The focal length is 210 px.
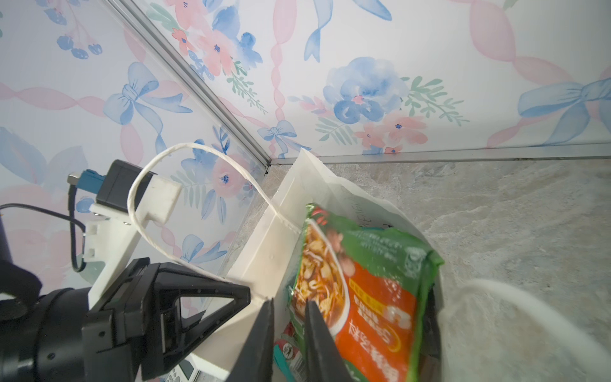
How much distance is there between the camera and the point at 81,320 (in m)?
0.139

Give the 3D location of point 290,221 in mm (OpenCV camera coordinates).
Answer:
(1, 30, 224)

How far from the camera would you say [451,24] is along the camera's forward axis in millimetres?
285

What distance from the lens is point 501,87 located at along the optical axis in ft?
1.045

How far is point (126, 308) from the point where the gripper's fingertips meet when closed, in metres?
0.107

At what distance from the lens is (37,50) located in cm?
37.8

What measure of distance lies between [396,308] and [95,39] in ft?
2.163

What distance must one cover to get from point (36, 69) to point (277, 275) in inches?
21.33

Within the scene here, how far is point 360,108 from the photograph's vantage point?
0.450 metres

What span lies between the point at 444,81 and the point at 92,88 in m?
0.657

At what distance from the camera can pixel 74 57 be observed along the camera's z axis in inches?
16.32

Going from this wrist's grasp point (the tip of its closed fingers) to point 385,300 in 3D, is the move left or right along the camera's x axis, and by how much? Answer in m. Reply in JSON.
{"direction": "right", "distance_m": 0.062}

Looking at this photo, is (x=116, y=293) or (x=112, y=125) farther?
(x=112, y=125)

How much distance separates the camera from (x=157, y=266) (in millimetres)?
181

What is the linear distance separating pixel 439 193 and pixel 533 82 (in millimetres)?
184

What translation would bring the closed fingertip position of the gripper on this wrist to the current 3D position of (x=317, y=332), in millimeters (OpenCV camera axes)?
(11, -4, -19)

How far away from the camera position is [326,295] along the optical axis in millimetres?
178

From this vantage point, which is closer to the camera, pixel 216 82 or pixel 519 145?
pixel 519 145

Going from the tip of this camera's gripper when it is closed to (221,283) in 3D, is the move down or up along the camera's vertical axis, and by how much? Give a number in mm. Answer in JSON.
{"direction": "down", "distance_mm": 25}

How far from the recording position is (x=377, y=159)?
511mm

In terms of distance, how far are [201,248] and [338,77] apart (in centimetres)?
54.8

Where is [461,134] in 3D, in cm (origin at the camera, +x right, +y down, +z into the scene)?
(32.5, -10.0, 40.3)

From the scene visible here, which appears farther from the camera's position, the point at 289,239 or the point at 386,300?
the point at 289,239

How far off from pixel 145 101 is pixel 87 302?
495 mm

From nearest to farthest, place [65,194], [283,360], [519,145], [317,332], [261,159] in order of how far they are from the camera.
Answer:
[317,332] < [283,360] < [519,145] < [65,194] < [261,159]

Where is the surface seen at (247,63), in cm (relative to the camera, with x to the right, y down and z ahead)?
(-9.4, -26.6, 47.6)

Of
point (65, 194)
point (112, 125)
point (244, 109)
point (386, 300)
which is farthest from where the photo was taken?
point (244, 109)
